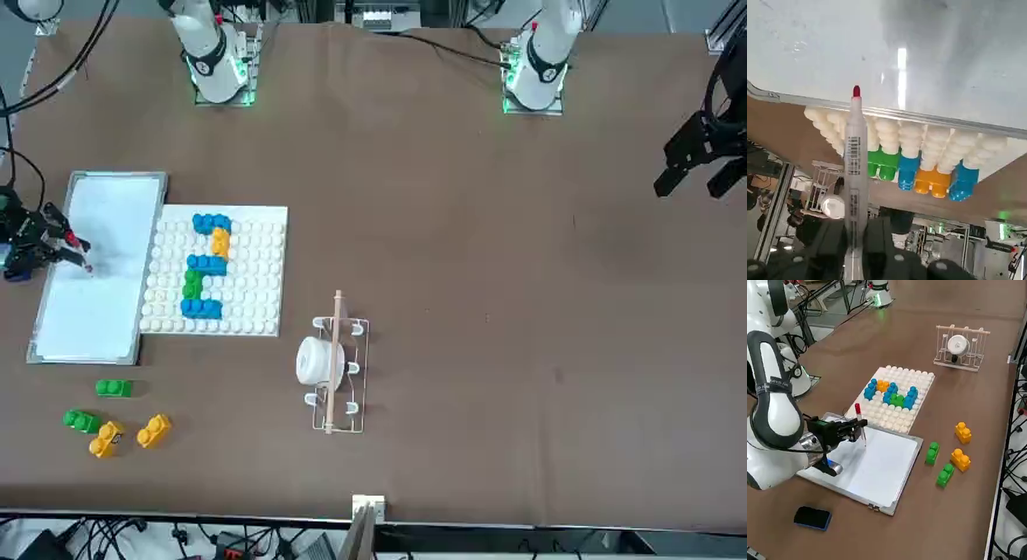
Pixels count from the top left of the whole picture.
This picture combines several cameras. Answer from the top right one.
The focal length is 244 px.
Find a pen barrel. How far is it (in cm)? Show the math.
Position in the image: (852, 189)
Edges: (844, 193), (868, 193)
Apparent size = 868 - 844 = 24 px
Physical size ~ 1.3 cm
Depth = focal length * physical size / apparent size = 244 * 1.3 / 24 = 13.2 cm
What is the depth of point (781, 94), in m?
0.294
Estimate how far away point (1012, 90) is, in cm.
19.5
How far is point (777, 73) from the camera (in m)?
0.252
